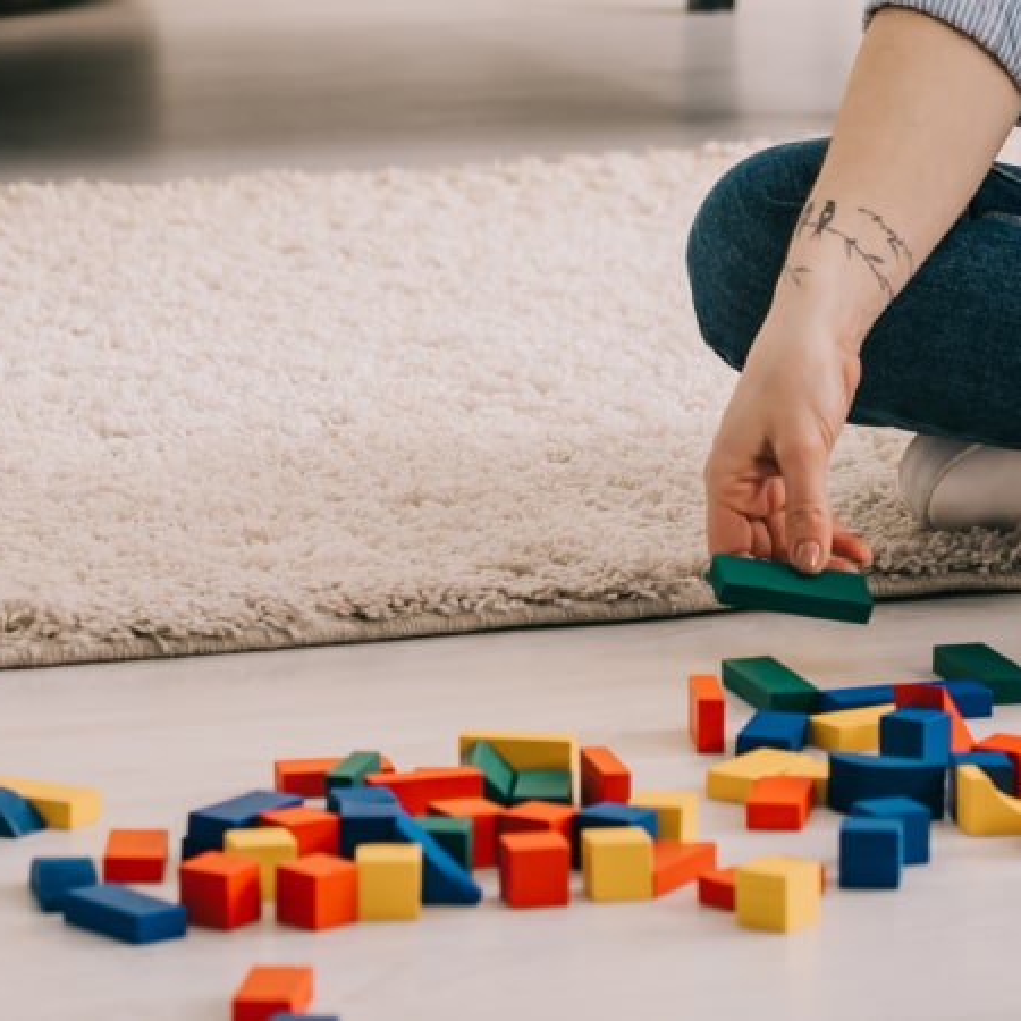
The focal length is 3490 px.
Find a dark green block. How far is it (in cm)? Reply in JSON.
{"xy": [790, 588], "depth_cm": 205.4}
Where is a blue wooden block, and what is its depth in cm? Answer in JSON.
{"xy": [123, 915], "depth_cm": 171.2}
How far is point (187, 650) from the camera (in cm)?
218.0
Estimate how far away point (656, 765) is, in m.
1.965
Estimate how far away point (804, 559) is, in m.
2.045
